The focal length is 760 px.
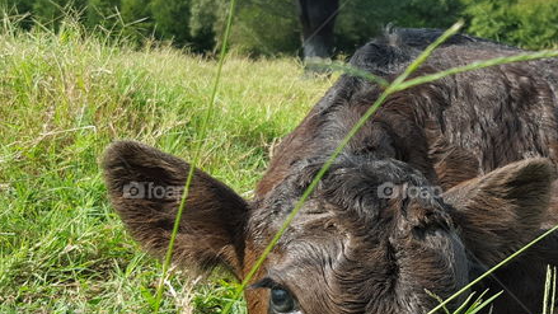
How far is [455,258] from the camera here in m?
2.33

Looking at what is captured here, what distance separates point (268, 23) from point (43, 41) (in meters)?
26.9

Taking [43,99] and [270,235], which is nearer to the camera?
[270,235]

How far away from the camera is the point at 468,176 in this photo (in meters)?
3.47

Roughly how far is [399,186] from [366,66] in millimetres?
1534

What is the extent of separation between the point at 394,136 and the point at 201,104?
2701mm

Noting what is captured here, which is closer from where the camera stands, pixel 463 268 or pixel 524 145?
pixel 463 268

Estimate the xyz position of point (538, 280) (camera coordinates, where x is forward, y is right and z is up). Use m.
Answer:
(3.05, 1.07, -0.51)

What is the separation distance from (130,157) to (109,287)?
78cm

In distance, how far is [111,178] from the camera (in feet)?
9.40

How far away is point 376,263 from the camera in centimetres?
221

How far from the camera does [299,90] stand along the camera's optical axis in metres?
7.77

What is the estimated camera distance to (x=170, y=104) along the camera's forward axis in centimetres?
556

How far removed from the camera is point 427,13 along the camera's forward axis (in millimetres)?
38116

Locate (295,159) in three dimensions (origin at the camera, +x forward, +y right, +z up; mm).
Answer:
(3163, 73, -10)

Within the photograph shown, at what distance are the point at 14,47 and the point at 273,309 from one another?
393cm

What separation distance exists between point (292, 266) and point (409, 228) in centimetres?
37

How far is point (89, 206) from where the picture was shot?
155 inches

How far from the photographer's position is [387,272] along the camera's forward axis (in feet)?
7.22

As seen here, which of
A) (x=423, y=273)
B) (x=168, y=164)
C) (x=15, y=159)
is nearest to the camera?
(x=423, y=273)

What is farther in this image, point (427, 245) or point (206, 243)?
point (206, 243)

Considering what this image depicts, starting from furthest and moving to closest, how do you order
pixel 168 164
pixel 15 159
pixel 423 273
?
pixel 15 159 → pixel 168 164 → pixel 423 273

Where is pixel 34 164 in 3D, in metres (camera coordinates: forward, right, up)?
(4.46, -1.33, -0.04)
